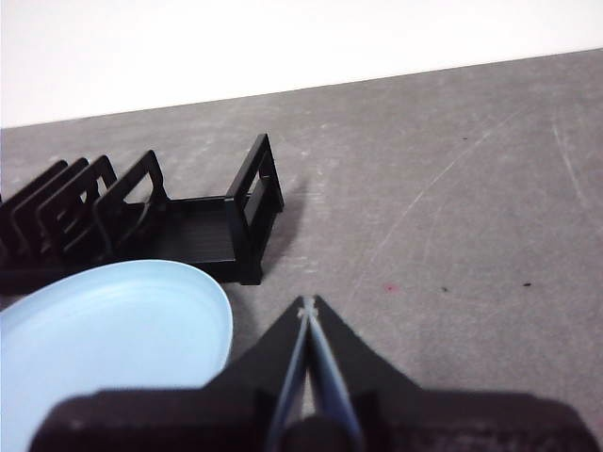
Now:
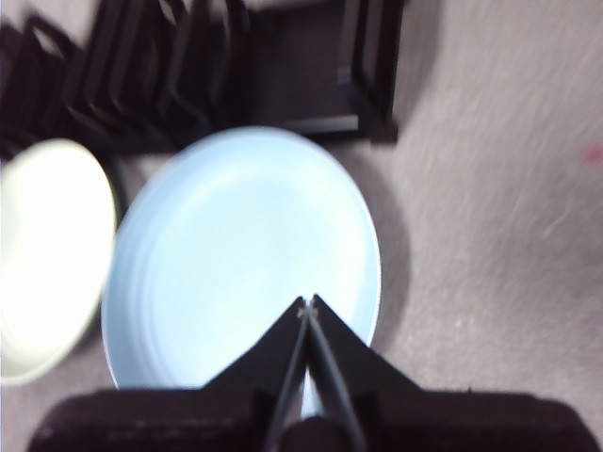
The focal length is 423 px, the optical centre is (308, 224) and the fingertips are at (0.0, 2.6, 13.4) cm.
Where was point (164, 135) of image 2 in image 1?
[62, 266]
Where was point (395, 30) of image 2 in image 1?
[268, 223]
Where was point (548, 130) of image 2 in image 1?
[362, 276]
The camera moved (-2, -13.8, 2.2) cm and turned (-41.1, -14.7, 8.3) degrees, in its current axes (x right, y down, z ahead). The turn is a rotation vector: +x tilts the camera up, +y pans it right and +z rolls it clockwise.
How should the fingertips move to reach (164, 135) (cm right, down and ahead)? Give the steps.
In image 1: (62, 266)
Lens distortion: small
Corrected for the turn = (62, 266) rotated by (41.1, 14.7, -8.3) degrees = (151, -28)
Parallax in y = -28 − 135 = -163 px
Pixels from centre = -28 − 224 = -252 px
Depth = (focal length × move down − pixels from centre × move ahead) / parallax = (423 × (-13.8) − (-252) × 2.2) / (-163) = (-5837.4 − (-554.4)) / (-163) = -5283 / (-163) = 32.4 cm
Right of the camera = (x − centre x) × depth / focal length = (164 − 308) × 32.4 / 423 = -11.0 cm
Down from the camera = (y − centre y) × depth / focal length = (135 − 224) × 32.4 / 423 = -6.8 cm
From the fingertips = (right, down, depth) − fingertips = (-11.0, -6.8, 32.4) − (0.0, 2.6, 13.4) = (-11.0, -9.4, 19.0) cm
Would the fingertips close on that exact spot? no
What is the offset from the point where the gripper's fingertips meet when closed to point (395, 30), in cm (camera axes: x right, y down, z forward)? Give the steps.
In image 1: (268, 223)
Lens distortion: small
Corrected for the turn = (268, 223) rotated by (41.1, 14.7, -8.3) degrees = (359, -150)
Parallax in y = -150 − 30 = -180 px
Pixels from centre = -150 − 224 = -374 px
Depth = (focal length × move down − pixels from centre × move ahead) / parallax = (423 × (-13.8) − (-374) × 2.2) / (-180) = (-5837.4 − (-822.8)) / (-180) = -5014.6 / (-180) = 27.9 cm
Right of the camera ≈ 5.6 cm
Down from the camera ≈ -12.7 cm
From the fingertips = (right, down, depth) − fingertips = (5.6, -12.7, 27.9) − (0.0, 2.6, 13.4) = (5.6, -15.3, 14.5) cm
Would the fingertips close on that exact spot? no
